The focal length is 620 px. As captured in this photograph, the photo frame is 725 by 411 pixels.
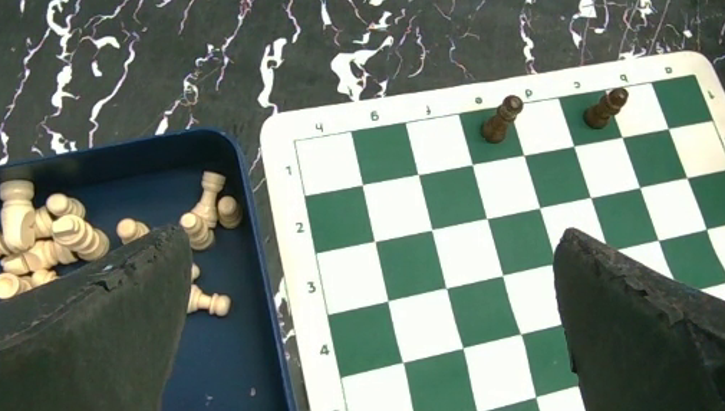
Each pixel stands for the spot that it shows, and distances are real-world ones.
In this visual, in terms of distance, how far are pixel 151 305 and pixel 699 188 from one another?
400mm

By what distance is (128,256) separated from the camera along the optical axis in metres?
0.120

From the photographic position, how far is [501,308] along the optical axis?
38.1 cm

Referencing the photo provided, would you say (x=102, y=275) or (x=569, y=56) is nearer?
(x=102, y=275)

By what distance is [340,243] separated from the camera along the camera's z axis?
1.254 feet

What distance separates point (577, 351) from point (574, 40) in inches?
14.15

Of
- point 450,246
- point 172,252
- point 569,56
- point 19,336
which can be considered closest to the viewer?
point 19,336

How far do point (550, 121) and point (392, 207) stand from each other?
5.01 inches

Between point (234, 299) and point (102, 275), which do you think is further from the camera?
point (234, 299)

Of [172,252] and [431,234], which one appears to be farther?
[431,234]

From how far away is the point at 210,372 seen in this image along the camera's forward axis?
356mm

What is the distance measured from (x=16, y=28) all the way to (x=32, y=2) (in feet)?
0.069

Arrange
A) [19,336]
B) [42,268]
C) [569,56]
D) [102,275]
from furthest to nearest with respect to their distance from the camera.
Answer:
[569,56] → [42,268] → [102,275] → [19,336]

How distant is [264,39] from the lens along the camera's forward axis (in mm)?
416

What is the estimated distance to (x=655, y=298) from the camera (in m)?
0.098

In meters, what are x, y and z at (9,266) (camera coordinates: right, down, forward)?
(-0.193, 0.033, 0.346)

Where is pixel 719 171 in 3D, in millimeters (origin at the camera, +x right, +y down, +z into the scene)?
(249, -23, 421)

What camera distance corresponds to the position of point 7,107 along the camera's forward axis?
15.22 inches

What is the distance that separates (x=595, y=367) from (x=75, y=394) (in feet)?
0.301

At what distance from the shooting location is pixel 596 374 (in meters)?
0.121

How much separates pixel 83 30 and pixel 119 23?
0.076ft

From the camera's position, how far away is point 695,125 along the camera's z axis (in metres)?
0.429

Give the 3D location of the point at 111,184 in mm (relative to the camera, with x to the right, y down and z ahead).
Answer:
(-150, -13, 376)
